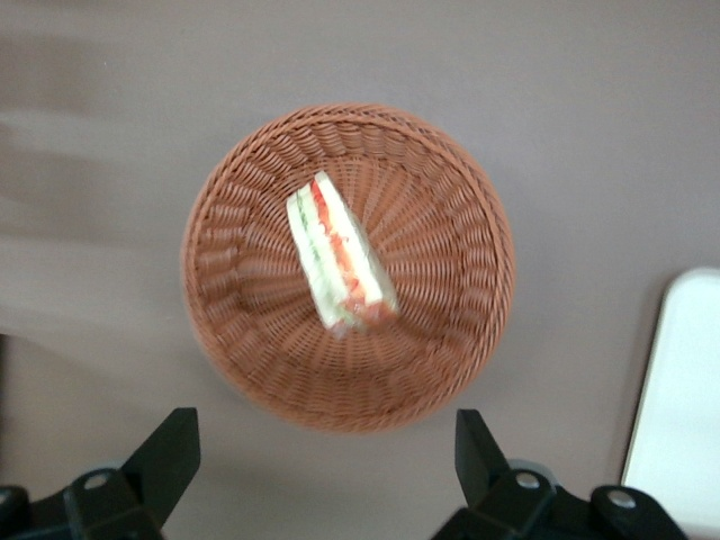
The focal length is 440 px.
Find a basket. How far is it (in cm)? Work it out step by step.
Position in the image: (450, 225)
Edge pixels: (182, 268), (513, 268)
Size in the image = 513 − 182 = 331 px
True size ≈ 29.0 cm
Distance = focal length × true size ÷ size in the image = 440 × 29.0 ÷ 331 = 38.5 cm
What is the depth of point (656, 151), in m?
0.417
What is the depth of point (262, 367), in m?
0.420
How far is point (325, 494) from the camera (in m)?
0.472
